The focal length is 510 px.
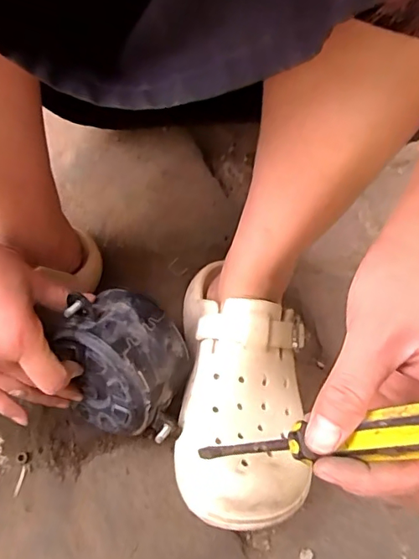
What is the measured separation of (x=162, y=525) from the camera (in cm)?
44.0

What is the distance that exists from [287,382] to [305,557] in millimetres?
162

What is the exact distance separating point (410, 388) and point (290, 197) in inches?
5.71

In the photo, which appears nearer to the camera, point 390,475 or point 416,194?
point 390,475

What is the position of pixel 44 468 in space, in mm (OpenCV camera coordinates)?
(-147, 169, 451)

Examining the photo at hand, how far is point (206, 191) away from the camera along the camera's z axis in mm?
577

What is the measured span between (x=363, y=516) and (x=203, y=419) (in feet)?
0.65

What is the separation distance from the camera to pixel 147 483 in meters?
0.45

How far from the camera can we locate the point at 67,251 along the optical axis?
1.560 ft

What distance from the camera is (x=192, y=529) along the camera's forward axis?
1.442ft

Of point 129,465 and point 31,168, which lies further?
point 129,465

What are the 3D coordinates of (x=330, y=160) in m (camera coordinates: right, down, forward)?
(0.072, -0.071, 0.306)

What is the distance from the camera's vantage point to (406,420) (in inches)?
8.13

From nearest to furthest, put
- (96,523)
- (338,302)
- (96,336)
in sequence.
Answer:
(96,336), (96,523), (338,302)

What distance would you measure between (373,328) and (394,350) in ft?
0.04

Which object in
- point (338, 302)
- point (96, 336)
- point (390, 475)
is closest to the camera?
point (390, 475)

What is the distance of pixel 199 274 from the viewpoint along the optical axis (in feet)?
1.64

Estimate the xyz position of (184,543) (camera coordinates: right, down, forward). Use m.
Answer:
(-0.021, 0.225, 0.435)

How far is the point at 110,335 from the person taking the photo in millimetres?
381

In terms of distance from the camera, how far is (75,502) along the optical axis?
44.5 centimetres

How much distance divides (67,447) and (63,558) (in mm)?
89

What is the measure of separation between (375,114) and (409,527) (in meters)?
0.37

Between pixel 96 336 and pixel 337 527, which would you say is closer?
pixel 96 336
